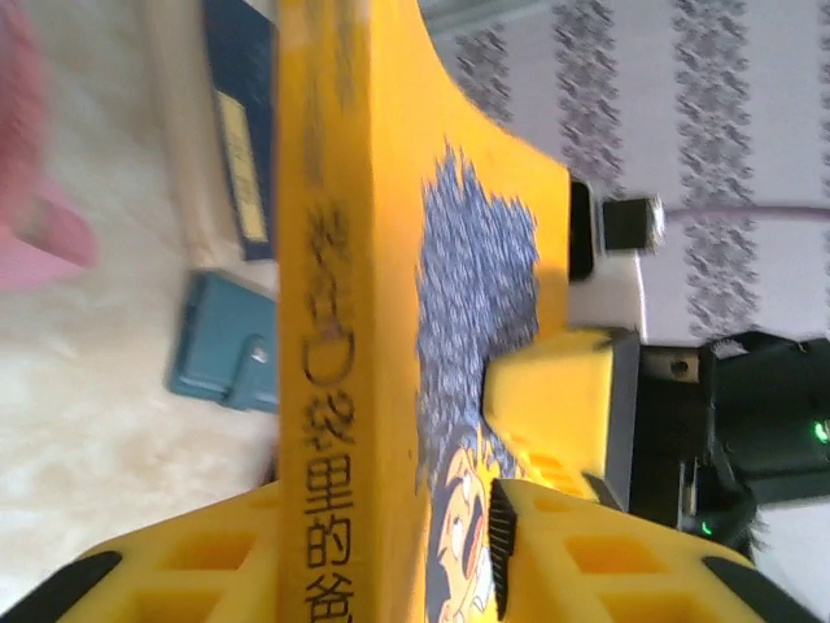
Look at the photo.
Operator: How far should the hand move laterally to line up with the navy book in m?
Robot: left: 0.124
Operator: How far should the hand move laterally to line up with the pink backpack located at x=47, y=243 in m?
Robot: left: 0.182
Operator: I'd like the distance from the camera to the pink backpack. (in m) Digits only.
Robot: 0.253
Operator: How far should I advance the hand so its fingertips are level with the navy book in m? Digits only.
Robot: 0.345
